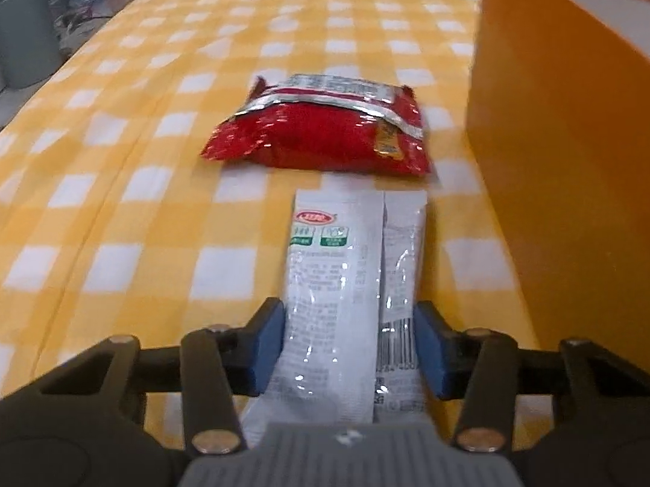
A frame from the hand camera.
Operator: Would the orange box @ <599, 208> sit on the right once the photo is rotated through 180 degrees?
Robot: no
Operator: Which way should the gripper drift, left or right, to bump into the orange box @ <599, 208>?
Robot: right
